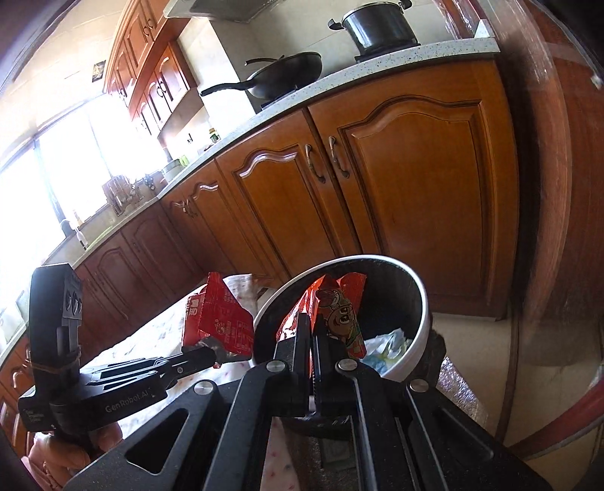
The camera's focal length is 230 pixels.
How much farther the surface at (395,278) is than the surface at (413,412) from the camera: 23.0 cm.
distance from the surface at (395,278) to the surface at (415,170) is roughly 33.4 cm
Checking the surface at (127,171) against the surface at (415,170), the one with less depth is the surface at (415,170).
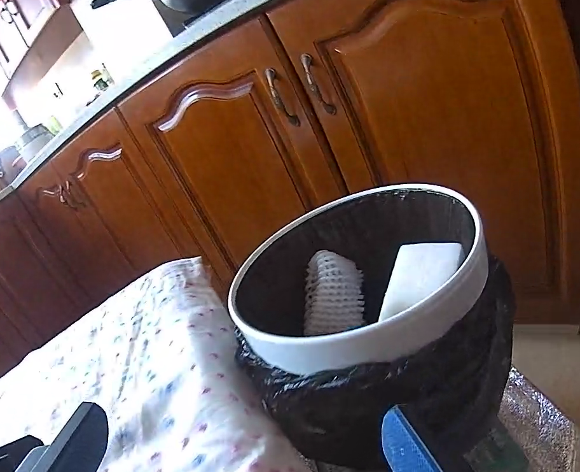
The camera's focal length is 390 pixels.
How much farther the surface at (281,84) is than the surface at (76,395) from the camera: 35.8 cm.
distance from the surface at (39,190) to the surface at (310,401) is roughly 153.8 cm
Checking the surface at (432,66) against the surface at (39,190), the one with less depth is the surface at (432,66).
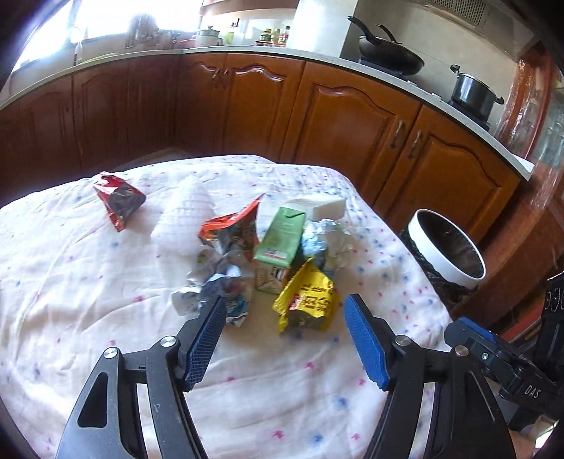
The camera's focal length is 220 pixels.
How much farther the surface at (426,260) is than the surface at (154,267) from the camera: 10.9 cm.
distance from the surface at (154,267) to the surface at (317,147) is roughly 84.7 cm
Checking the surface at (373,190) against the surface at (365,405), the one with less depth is the surface at (365,405).
